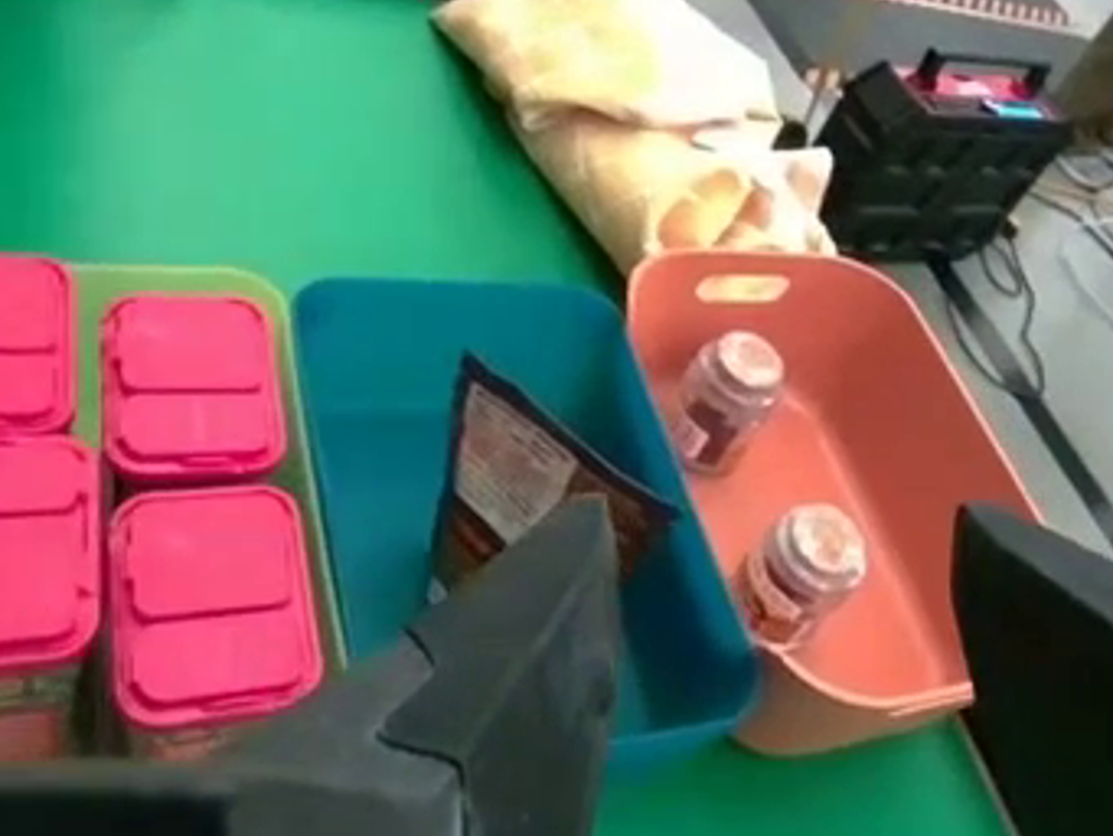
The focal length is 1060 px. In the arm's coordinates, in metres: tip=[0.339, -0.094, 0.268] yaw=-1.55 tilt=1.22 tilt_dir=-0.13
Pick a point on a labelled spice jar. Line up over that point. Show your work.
Labelled spice jar: pixel (732, 383)
Spot straight below the gripper: below the image
Error right in the image ≈ 0.085 m
Error up in the image ≈ 0.252 m
Image right, in the arm's axes = (cos(yaw), sin(yaw)) = (cos(-1.55), sin(-1.55)) = (0.021, -1.000)
Image up, in the arm's axes = (-sin(yaw), cos(yaw)) = (1.000, 0.021)
Move = error right × image right + error up × image up = 0.085 × (0.021, -1.000) + 0.252 × (1.000, 0.021) = (0.254, -0.080) m
New position = tip + move = (0.339, -0.094) + (0.254, -0.080) = (0.593, -0.174) m
Distance to move = √(0.254² + (-0.080)²) = 0.266 m
Lined up before the move (within 0.02 m)? 0.266 ≥ 0.02, so no
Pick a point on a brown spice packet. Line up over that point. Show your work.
Brown spice packet: pixel (523, 465)
Spot straight below the gripper: below the image
Error right in the image ≈ 0.000 m
Error up in the image ≈ 0.158 m
Image right, in the arm's axes = (cos(yaw), sin(yaw)) = (cos(-1.55), sin(-1.55)) = (0.021, -1.000)
Image up, in the arm's axes = (-sin(yaw), cos(yaw)) = (1.000, 0.021)
Move = error right × image right + error up × image up = 0.000 × (0.021, -1.000) + 0.158 × (1.000, 0.021) = (0.158, 0.003) m
New position = tip + move = (0.339, -0.094) + (0.158, 0.003) = (0.497, -0.091) m
Distance to move = √(0.158² + 0.003²) = 0.158 m
Lined up before the move (within 0.02 m)? 0.158 ≥ 0.02, so no
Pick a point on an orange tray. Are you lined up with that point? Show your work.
Orange tray: pixel (876, 442)
Spot straight below the gripper: below the image
Error right in the image ≈ 0.171 m
Error up in the image ≈ 0.274 m
Image right, in the arm's axes = (cos(yaw), sin(yaw)) = (cos(-1.55), sin(-1.55)) = (0.021, -1.000)
Image up, in the arm's axes = (-sin(yaw), cos(yaw)) = (1.000, 0.021)
Move = error right × image right + error up × image up = 0.171 × (0.021, -1.000) + 0.274 × (1.000, 0.021) = (0.278, -0.165) m
New position = tip + move = (0.339, -0.094) + (0.278, -0.165) = (0.617, -0.259) m
Distance to move = √(0.278² + (-0.165)²) = 0.323 m
Lined up (within 0.02 m)? 0.323 ≥ 0.02, so no
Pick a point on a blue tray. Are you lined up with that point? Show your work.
Blue tray: pixel (383, 334)
Spot straight below the gripper: below the image
Error right in the image ≈ -0.054 m
Error up in the image ≈ 0.238 m
Image right, in the arm's axes = (cos(yaw), sin(yaw)) = (cos(-1.55), sin(-1.55)) = (0.021, -1.000)
Image up, in the arm's axes = (-sin(yaw), cos(yaw)) = (1.000, 0.021)
Move = error right × image right + error up × image up = -0.054 × (0.021, -1.000) + 0.238 × (1.000, 0.021) = (0.237, 0.059) m
New position = tip + move = (0.339, -0.094) + (0.237, 0.059) = (0.576, -0.035) m
Distance to move = √(0.237² + 0.059²) = 0.244 m
Lined up (within 0.02 m)? 0.244 ≥ 0.02, so no
